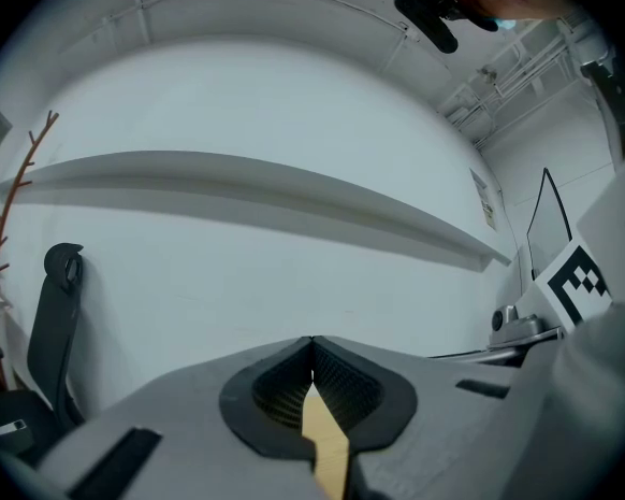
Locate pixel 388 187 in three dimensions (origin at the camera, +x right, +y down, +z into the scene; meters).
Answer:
(0.305, -0.253, 0.603)

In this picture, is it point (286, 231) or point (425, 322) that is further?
point (425, 322)

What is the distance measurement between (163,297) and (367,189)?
83.6 cm

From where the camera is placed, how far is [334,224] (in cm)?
69.4

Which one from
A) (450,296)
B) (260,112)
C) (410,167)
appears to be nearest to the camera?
(260,112)

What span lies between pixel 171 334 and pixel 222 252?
1.163ft

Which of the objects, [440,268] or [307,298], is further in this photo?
[440,268]

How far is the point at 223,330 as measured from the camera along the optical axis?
0.47 meters

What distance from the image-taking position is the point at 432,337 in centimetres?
72.9

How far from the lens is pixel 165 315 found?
421 mm

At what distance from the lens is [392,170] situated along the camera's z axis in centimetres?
64.2

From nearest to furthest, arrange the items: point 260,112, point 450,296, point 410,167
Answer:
point 260,112 < point 410,167 < point 450,296

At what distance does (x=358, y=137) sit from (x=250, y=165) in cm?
48.2

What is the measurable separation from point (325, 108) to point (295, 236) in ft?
2.05

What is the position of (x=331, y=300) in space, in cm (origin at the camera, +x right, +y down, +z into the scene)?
(7.4, 19.6, 60.8)

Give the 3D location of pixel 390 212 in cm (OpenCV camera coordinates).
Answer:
(36.3, -17.8, 71.1)

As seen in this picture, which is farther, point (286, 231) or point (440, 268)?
point (440, 268)

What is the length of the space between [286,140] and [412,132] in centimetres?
88.5

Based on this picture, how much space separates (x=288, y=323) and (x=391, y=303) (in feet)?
1.56

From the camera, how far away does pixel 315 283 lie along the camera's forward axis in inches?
23.89

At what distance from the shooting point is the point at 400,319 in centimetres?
68.1

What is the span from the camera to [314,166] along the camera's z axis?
20.36 inches

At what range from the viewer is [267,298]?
1.785ft
